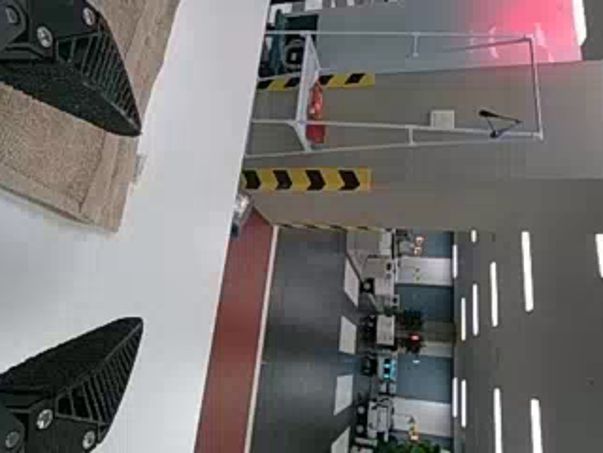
The point at [434, 123] or the point at [138, 433], which one's closer? -> the point at [138, 433]
The point at [121, 153] and the point at [262, 321]: which is further from the camera? -> the point at [262, 321]
Give me the range from the camera to the point at [515, 202]. -> approx. 221 centimeters
Depth of the point at [571, 348] from the viewer? -> approx. 433 centimeters
